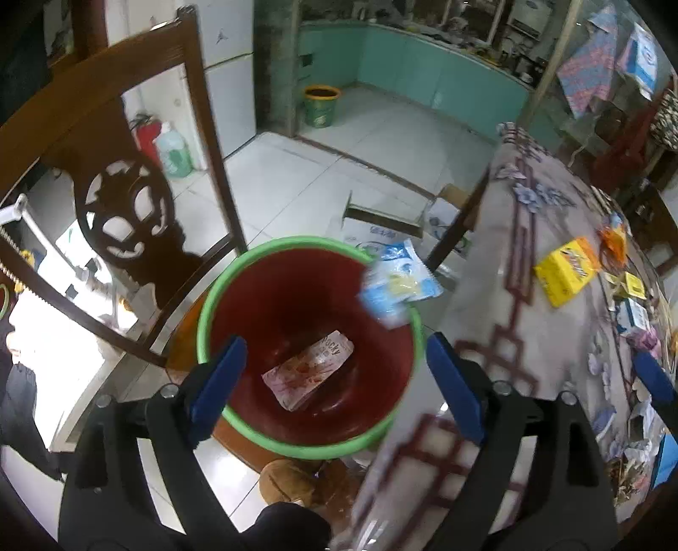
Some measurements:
Question: Straight-line distance, the point at (x=506, y=208) to the point at (x=447, y=156)? Give it in centimetres.
Answer: 167.8 centimetres

Question: How far back from the lens is the point at (x=447, y=156)? Give it in centimetres.
Answer: 169.2 centimetres

Question: Determine whether the green bucket at (x=320, y=106) or the point at (x=204, y=385) is closer to the camera.
Answer: The point at (x=204, y=385)

Question: Which of the two, the carved wooden chair at (x=127, y=212) or the table at (x=530, y=339), is further from the camera?
Answer: The carved wooden chair

Question: quick check: the point at (x=445, y=173) or the point at (x=214, y=322) closer to cam?
Answer: The point at (x=214, y=322)

Question: Which has the lower depth value, the point at (x=174, y=117) or the point at (x=506, y=208)?
Answer: The point at (x=506, y=208)

